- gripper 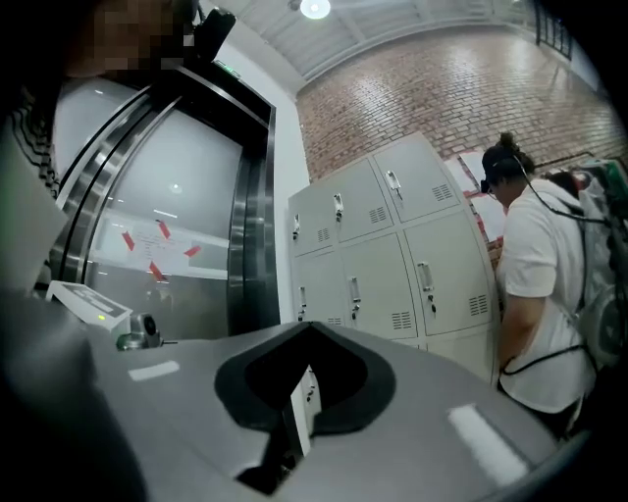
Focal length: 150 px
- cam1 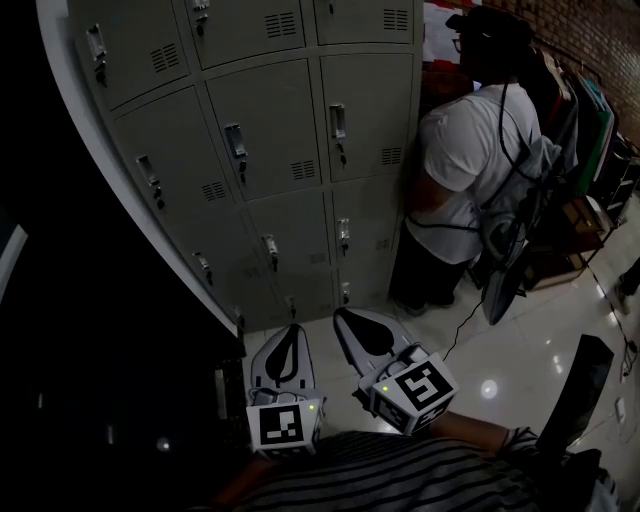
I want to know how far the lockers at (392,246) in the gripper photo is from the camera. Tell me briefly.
22.1 inches or so.
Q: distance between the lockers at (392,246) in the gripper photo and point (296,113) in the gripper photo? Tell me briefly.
About 107.2 inches apart.
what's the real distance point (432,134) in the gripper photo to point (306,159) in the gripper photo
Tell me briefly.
~51.2 inches
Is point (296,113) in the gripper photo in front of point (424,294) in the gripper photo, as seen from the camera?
nope
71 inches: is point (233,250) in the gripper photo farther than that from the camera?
nope
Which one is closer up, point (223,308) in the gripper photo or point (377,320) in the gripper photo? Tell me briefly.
That would be point (377,320) in the gripper photo.
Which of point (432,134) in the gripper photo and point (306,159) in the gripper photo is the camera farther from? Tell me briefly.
Point (306,159) in the gripper photo is deeper.
